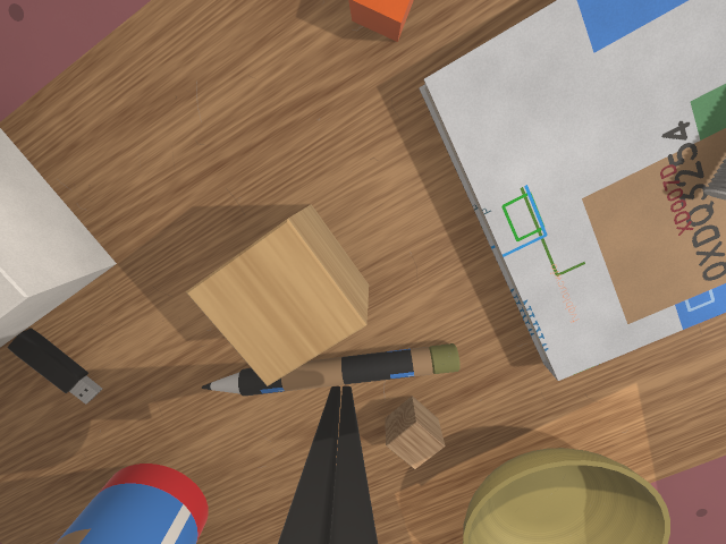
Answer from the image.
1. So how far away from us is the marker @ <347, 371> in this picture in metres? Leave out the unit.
0.187
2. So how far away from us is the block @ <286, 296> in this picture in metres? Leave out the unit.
0.136
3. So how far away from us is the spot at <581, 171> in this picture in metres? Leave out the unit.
0.151
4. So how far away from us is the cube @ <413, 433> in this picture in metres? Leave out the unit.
0.187
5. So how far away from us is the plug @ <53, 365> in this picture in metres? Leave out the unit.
0.198
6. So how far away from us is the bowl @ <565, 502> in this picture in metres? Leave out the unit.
0.221
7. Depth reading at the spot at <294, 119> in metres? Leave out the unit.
0.165
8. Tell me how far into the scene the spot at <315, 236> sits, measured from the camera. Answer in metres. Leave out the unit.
0.148
